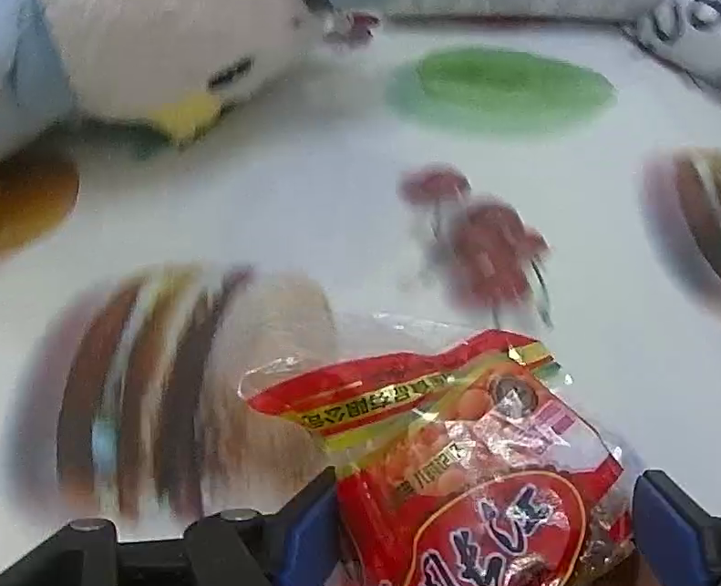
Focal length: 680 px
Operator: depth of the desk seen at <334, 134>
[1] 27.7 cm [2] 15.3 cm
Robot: 1
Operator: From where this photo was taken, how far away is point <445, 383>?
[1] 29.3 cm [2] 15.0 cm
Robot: 2
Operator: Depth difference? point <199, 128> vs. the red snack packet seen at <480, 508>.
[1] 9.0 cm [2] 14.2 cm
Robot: 2
